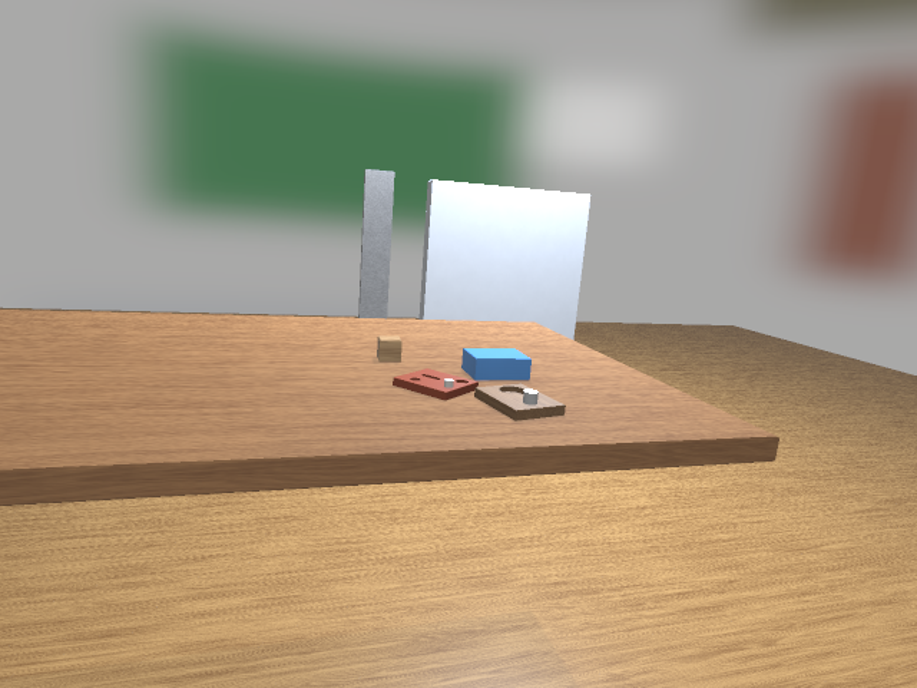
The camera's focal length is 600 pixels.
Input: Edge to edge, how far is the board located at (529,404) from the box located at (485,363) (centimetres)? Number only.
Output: 5.4
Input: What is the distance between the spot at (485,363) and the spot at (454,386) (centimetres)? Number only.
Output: 8.3
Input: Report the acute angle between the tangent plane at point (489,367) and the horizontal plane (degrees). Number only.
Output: 90
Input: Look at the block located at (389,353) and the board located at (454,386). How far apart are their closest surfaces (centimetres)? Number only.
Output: 7.4
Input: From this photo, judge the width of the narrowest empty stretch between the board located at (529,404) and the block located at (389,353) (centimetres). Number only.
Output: 17.4
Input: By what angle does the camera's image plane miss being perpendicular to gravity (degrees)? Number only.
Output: 78
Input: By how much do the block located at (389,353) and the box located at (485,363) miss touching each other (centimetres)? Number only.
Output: 8.8
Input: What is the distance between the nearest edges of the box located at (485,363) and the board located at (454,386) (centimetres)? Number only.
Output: 3.1
